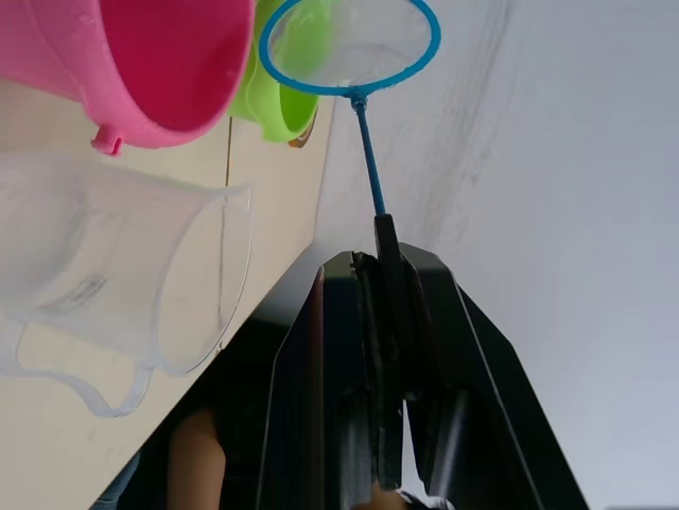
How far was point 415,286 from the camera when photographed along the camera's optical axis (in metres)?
0.072

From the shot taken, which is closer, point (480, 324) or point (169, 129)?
point (480, 324)

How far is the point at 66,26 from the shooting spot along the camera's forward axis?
0.395 feet

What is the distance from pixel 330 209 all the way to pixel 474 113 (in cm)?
31.2

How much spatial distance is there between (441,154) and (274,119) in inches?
19.67

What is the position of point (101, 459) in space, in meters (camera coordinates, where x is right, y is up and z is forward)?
(-0.195, -0.169, 0.335)

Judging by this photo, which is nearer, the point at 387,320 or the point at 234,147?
the point at 387,320

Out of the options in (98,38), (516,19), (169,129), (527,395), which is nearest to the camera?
(527,395)

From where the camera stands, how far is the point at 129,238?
0.179 metres

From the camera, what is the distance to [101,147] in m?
0.150

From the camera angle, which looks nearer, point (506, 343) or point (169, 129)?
point (506, 343)

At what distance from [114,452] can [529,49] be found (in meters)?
0.737

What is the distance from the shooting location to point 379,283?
0.078 meters

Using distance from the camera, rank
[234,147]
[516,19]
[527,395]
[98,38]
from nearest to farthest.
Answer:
[527,395], [98,38], [234,147], [516,19]

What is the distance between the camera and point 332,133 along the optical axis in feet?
2.482

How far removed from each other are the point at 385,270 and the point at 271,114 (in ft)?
0.752

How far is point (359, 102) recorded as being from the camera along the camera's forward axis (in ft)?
0.571

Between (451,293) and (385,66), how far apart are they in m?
0.138

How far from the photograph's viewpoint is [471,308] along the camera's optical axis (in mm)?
70

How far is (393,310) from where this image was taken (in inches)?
2.80

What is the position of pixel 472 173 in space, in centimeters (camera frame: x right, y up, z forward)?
(23.3, 13.7, 72.4)

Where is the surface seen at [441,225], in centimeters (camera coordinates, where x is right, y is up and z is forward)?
(19.1, 4.9, 77.3)

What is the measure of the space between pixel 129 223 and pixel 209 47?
0.093 m
